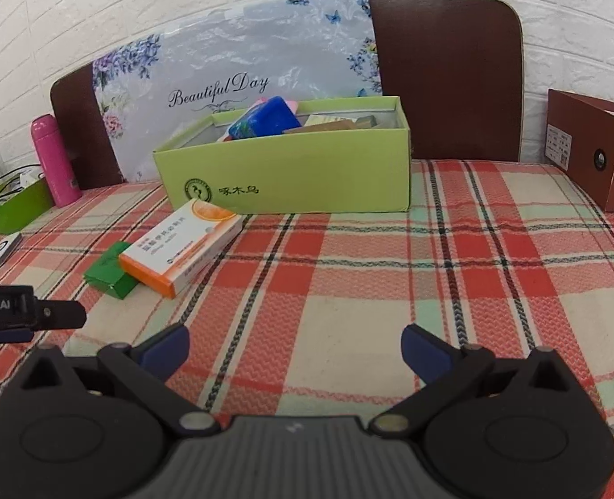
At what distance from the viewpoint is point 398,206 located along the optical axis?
32.4 cm

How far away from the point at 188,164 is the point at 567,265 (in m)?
0.39

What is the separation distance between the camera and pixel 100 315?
256mm

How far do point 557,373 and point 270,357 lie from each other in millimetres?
171

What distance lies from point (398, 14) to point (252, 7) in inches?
7.79

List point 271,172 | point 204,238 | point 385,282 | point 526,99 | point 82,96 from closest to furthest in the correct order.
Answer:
1. point 385,282
2. point 204,238
3. point 271,172
4. point 526,99
5. point 82,96

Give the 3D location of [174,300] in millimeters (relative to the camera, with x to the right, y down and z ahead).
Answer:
(-111, 43, 261)

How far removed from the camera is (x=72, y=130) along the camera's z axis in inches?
20.76

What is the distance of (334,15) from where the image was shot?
1.165 ft

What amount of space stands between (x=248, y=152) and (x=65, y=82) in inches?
19.97

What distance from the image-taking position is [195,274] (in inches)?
11.19

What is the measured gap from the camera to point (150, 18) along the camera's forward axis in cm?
40.3

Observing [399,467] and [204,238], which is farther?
[204,238]

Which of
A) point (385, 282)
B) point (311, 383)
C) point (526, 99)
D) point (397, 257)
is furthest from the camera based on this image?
point (526, 99)

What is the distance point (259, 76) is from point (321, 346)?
15.00 inches

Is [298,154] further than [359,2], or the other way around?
[359,2]

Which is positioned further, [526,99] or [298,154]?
[526,99]

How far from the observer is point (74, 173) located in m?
0.59

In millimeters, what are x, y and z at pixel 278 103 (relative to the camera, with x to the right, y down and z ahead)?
(-30, -157, 332)

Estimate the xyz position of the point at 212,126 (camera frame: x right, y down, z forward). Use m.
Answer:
(-0.142, -0.185, 0.463)

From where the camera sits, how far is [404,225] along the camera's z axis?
1.018ft

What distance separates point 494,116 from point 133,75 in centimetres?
56.1

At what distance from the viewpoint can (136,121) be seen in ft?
1.60
